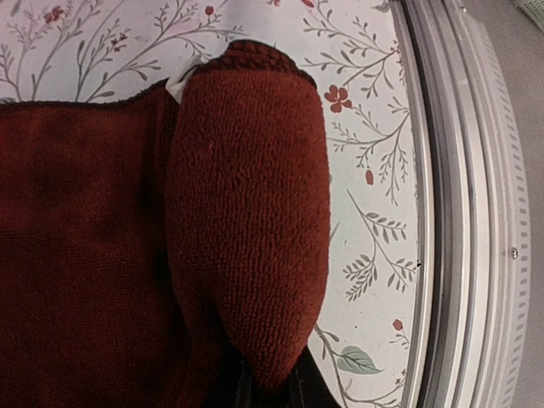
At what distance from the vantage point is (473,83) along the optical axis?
21.1 centimetres

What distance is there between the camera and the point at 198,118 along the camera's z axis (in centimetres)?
8.3

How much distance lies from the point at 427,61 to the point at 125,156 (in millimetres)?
228

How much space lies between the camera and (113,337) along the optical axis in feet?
0.311

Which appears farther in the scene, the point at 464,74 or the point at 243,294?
the point at 464,74

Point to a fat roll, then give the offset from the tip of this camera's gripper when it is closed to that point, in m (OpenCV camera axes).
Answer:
[246,212], offset (-0.006, -0.048, -0.018)

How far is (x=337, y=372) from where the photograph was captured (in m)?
0.132

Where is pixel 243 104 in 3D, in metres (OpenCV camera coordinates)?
(-0.008, -0.028, 0.082)

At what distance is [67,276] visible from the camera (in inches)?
3.70

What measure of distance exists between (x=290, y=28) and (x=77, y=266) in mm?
173

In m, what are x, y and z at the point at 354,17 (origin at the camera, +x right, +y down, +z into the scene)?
(0.062, -0.135, 0.179)

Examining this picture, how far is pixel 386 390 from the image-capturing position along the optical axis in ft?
0.452

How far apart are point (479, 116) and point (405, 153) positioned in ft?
0.381

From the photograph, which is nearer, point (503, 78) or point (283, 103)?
point (283, 103)

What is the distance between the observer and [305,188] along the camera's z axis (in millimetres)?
83

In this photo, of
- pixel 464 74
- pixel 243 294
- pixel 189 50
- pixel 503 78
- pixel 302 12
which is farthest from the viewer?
pixel 503 78

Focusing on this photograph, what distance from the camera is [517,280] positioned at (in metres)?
0.188

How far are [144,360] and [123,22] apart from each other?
0.565ft
